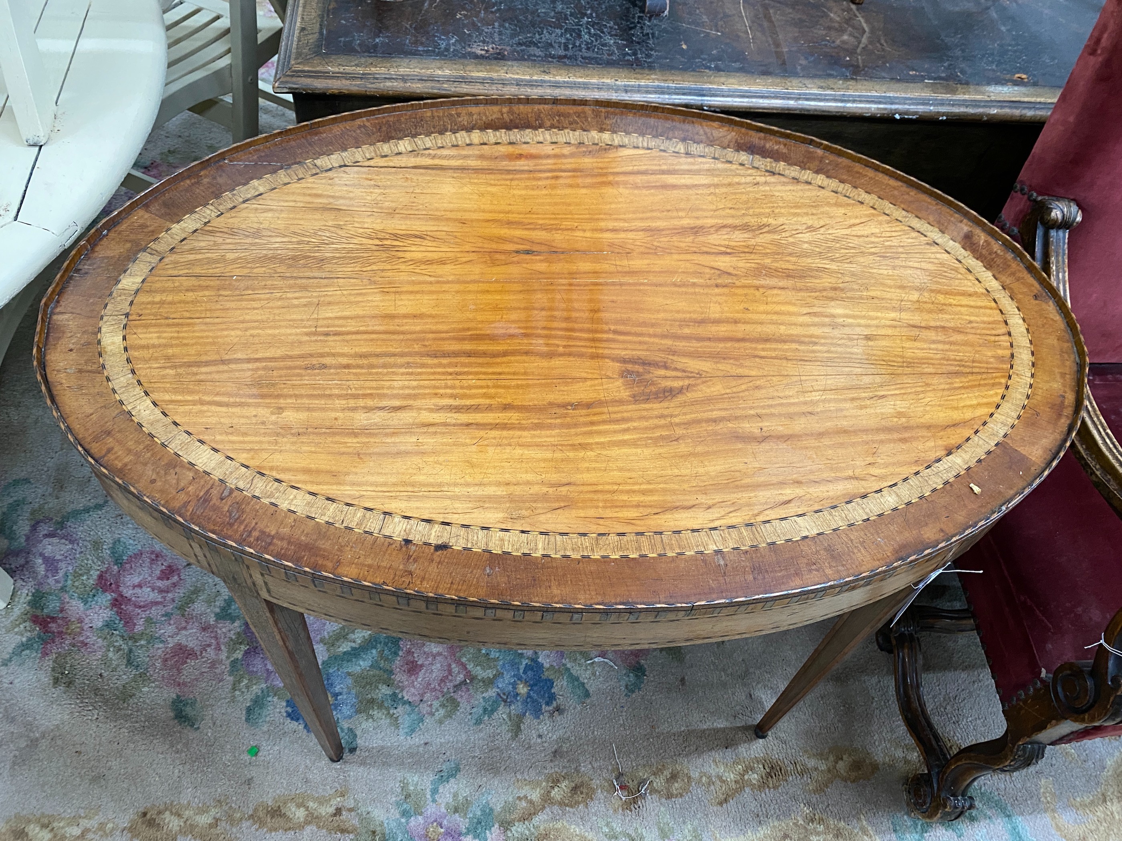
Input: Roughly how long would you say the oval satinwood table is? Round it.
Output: 91 cm
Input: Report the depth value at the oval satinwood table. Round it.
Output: 95 cm
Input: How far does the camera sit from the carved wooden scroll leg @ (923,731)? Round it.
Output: 123 cm
